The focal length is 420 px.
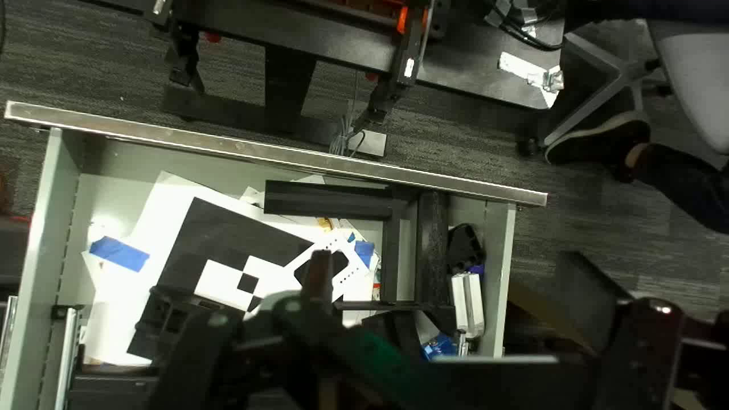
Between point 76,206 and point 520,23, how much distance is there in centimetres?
54.9

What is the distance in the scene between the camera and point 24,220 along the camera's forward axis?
1.022m

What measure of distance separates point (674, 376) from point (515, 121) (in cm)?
142.8

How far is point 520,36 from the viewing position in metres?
0.498

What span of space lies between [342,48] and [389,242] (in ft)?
0.753

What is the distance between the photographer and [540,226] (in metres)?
1.410

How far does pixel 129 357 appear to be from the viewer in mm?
458

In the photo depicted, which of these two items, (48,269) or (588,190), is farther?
(588,190)

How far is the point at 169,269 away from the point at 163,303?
4.1 cm

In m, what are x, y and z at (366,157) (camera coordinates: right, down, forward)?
(-0.001, -0.151, 1.256)

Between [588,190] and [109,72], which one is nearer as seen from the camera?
[109,72]

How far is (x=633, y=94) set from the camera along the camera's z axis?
141.7 cm

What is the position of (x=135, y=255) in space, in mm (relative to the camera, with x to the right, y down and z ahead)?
(-258, 53, 467)

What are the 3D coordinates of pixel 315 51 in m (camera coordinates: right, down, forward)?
(-0.053, -0.162, 0.434)

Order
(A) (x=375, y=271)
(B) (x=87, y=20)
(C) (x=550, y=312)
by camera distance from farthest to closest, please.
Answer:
(B) (x=87, y=20) → (C) (x=550, y=312) → (A) (x=375, y=271)

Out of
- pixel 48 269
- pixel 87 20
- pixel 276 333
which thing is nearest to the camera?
pixel 276 333

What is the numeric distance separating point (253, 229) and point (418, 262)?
20.5 centimetres

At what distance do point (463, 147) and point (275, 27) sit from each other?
1.014 meters

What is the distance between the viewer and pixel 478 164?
136.6 centimetres

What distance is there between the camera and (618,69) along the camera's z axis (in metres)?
1.207

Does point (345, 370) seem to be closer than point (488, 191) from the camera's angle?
Yes

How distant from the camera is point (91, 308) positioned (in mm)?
454

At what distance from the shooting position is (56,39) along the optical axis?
42.76 inches
